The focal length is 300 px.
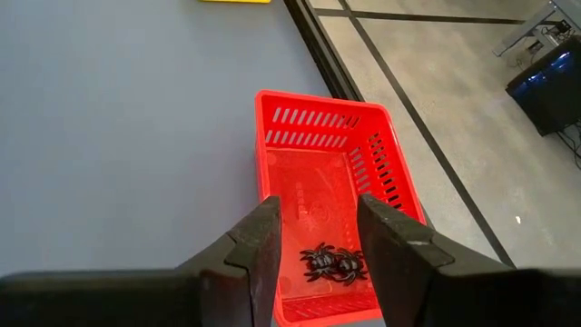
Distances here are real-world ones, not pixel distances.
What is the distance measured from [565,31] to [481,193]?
5.626 feet

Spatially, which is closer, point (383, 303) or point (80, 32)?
point (383, 303)

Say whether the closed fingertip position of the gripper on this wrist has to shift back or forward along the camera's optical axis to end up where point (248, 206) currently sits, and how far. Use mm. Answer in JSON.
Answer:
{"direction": "forward", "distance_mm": 116}

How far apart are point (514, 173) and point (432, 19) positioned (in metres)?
1.37

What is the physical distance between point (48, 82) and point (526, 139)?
249.2 cm

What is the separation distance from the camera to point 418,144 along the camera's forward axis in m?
1.57

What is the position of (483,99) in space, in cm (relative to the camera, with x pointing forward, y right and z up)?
(202.8, 133.4, 44.2)

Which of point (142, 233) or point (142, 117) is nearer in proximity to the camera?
point (142, 233)

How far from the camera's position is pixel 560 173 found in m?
1.92

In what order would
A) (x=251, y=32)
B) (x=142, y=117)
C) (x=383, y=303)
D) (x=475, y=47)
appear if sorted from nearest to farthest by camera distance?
1. (x=383, y=303)
2. (x=142, y=117)
3. (x=251, y=32)
4. (x=475, y=47)

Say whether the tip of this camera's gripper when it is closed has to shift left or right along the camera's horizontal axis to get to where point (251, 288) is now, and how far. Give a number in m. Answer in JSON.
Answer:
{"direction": "left", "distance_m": 0.019}

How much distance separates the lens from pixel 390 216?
84 millimetres

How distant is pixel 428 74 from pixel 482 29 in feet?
3.94

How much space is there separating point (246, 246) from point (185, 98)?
215 millimetres

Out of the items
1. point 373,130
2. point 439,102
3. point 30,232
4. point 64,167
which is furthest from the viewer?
point 439,102

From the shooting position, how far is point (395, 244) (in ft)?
0.24

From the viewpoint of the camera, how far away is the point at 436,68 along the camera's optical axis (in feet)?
6.60

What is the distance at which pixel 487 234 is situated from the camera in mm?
1443

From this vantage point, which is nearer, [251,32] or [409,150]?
[251,32]

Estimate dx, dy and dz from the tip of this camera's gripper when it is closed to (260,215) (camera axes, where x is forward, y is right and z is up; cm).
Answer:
(-2.3, -1.9, 0.3)

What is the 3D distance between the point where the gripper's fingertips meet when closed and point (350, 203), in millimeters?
154

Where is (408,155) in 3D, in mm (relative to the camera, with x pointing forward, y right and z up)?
(1512, 606, 38)

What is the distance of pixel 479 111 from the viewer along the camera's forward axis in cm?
194.0

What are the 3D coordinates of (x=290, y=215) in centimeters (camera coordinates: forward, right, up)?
(23.4, 0.0, -4.1)

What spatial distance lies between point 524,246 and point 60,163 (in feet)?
6.29

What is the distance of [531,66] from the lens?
2.12 m

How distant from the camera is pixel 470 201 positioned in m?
1.51
